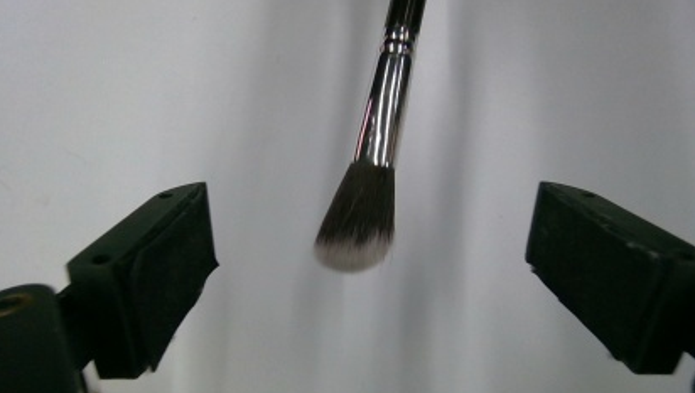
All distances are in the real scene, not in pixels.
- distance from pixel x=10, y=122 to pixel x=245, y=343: 7.6 inches.
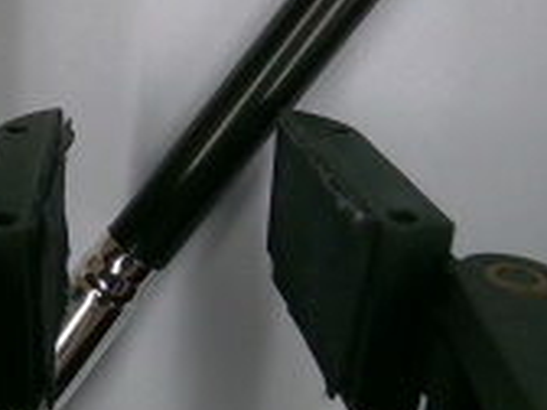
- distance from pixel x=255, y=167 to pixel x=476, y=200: 1.5 inches.
